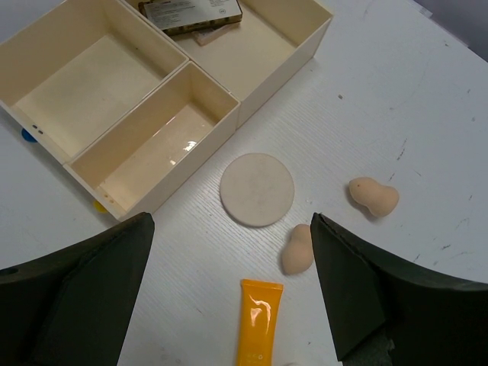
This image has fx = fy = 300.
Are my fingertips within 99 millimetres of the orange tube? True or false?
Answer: false
